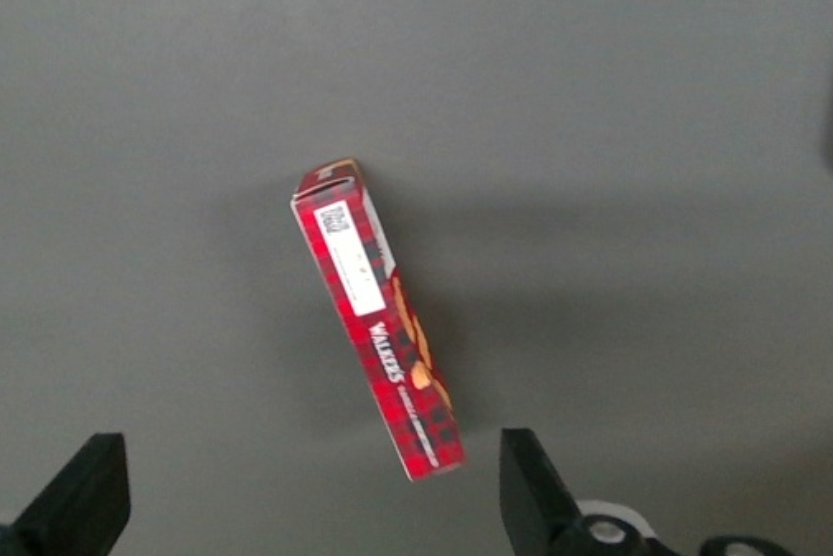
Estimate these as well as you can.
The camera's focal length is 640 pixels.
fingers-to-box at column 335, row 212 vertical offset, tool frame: up: 2.5 cm
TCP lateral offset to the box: right: 0.1 cm
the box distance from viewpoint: 39.2 cm
